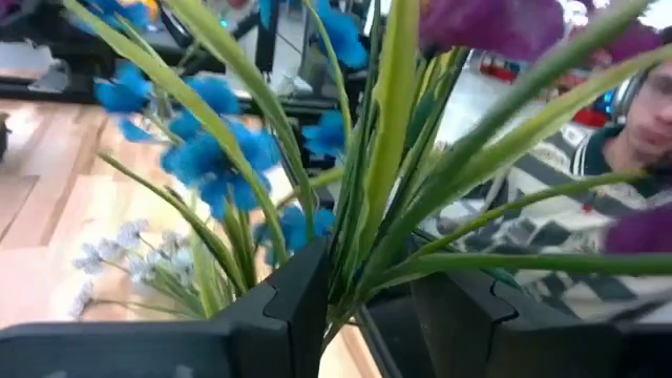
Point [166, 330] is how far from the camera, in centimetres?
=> The camera is 3.4 cm from point [166, 330].
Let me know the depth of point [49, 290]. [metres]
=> I'd estimate 0.346 m.
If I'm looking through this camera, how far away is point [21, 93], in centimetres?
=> 64.8 cm or so.
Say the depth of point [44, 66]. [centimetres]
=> I'd estimate 74.7 cm.
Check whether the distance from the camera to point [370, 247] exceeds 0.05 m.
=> Yes
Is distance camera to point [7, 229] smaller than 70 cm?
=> Yes
